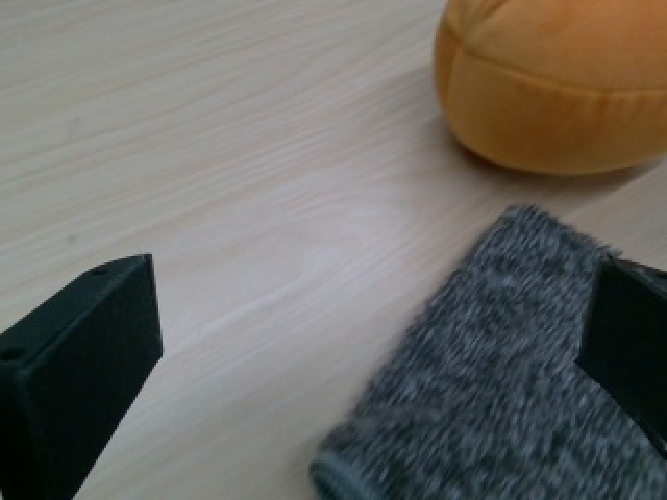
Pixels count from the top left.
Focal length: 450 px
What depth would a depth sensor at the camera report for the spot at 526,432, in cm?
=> About 15.0 cm from the camera.
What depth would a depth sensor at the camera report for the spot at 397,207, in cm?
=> About 22.6 cm from the camera.
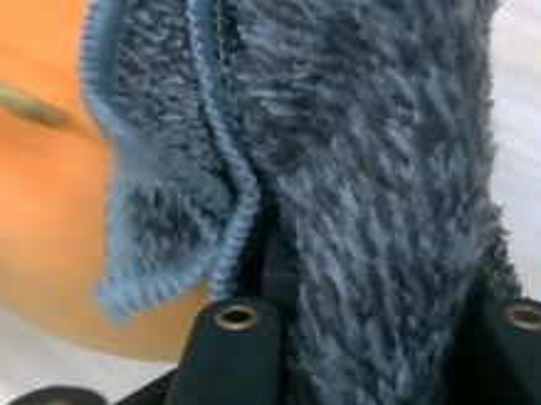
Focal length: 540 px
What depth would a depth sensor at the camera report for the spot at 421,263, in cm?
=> About 6.8 cm from the camera.
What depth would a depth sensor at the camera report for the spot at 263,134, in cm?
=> About 8.1 cm from the camera.
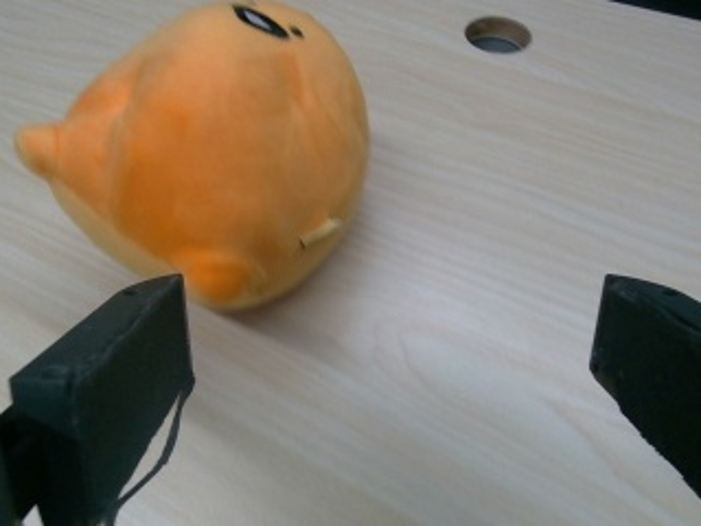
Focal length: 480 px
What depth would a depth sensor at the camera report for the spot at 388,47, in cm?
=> About 35.4 cm from the camera.
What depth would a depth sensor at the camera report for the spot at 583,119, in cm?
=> About 30.8 cm from the camera.
